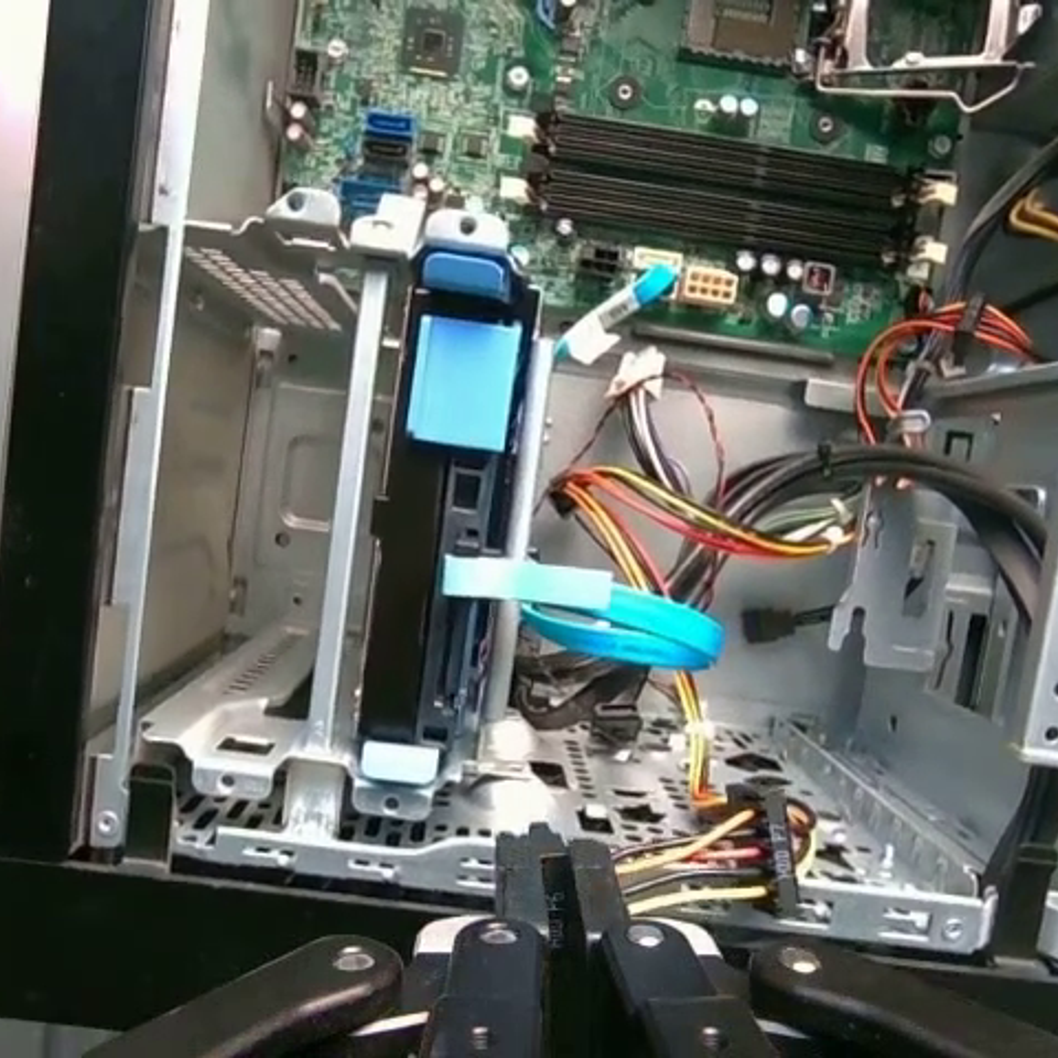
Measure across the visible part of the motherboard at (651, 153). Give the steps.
Real size ≈ 23.4 cm
Opposite edges: (281, 104), (939, 192)
Apparent size = sqrt((939 - 281)^2 + (192 - 104)^2) = 664 px
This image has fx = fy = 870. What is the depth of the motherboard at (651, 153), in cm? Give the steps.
Distance from the camera = focal length * real size / apparent size = 870 * 23.4 / 664 = 30.7 cm
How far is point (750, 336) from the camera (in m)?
0.327
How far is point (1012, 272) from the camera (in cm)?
33.1
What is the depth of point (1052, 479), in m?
0.243
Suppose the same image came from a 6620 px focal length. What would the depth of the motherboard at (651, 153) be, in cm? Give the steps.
Distance from the camera = focal length * real size / apparent size = 6620 * 23.4 / 664 = 233.3 cm
